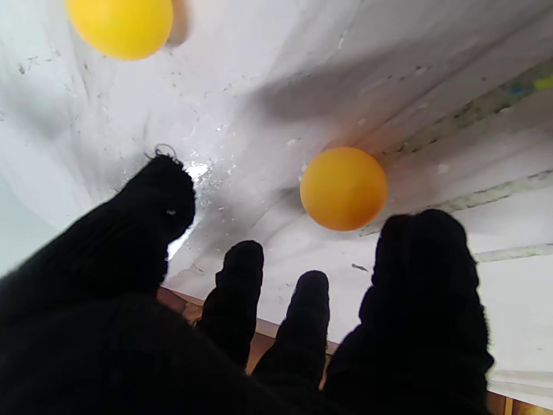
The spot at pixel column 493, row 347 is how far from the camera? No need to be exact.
25 cm
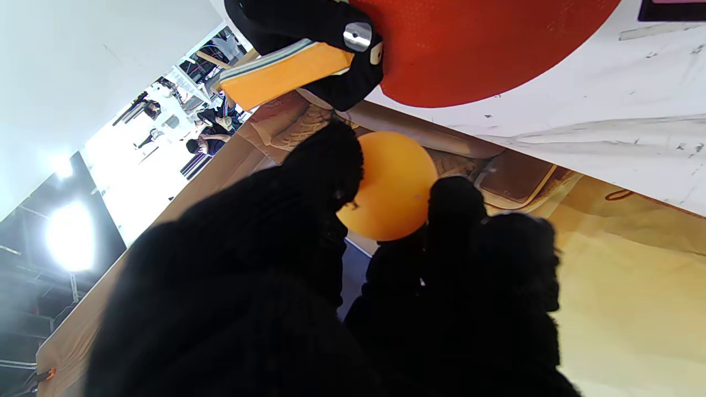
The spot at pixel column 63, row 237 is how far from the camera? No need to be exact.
375 cm
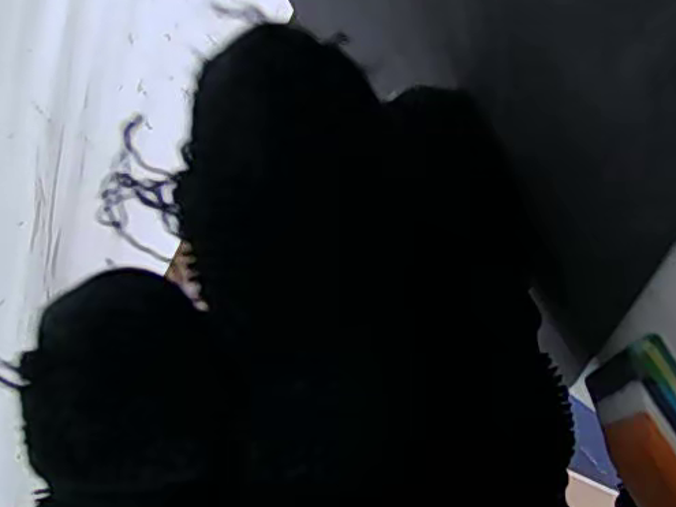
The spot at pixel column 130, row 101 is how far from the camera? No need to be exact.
37 cm
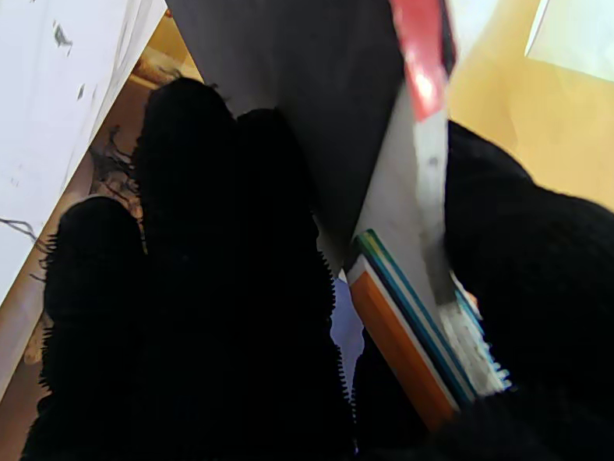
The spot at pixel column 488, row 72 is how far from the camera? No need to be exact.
54 cm
